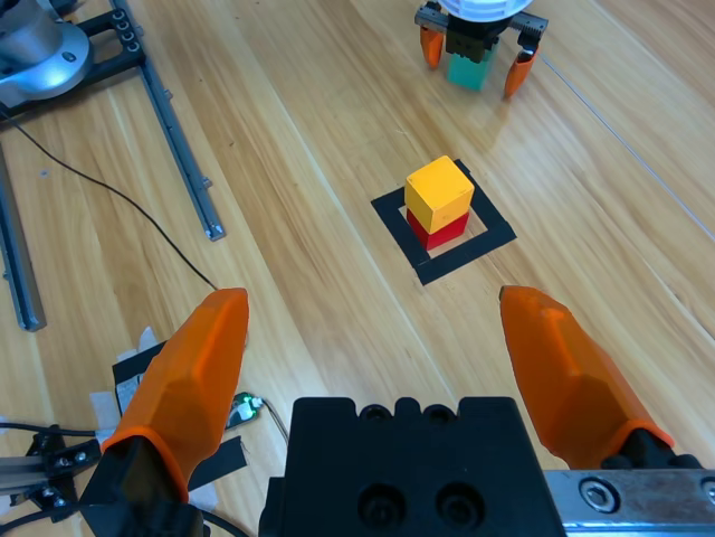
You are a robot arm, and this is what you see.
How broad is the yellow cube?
Close to 5.3cm.
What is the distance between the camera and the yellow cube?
Its depth is about 34.7cm.
